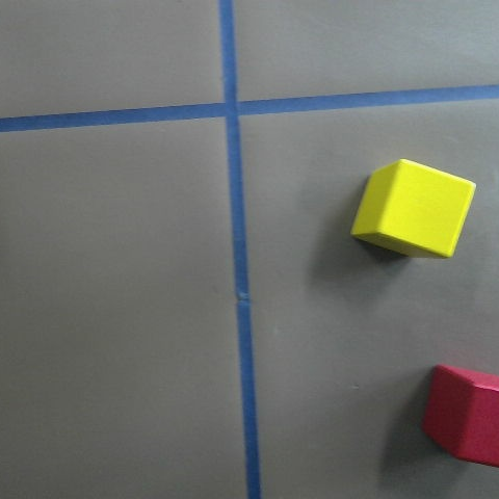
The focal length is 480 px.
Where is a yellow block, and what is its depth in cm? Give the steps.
Location: (415, 205)
Endpoints: (364, 192), (461, 226)
Span in the image = sqrt((461 - 364)**2 + (226 - 192)**2) = 103 px
Physical span ~ 6.4 cm
Depth = focal length * physical span / span in the image = 480 * 6.4 / 103 = 29.8 cm
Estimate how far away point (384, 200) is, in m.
0.299
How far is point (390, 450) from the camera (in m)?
0.347
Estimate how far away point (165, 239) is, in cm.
34.4
